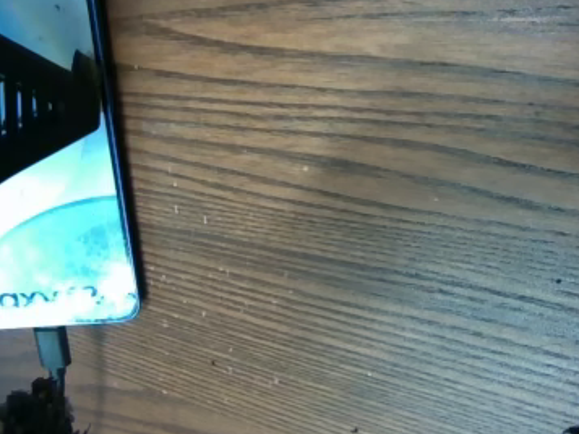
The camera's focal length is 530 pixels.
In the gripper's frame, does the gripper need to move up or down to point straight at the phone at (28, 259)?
down
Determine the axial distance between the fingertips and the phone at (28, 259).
0.110 m
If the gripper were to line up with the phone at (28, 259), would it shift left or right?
left
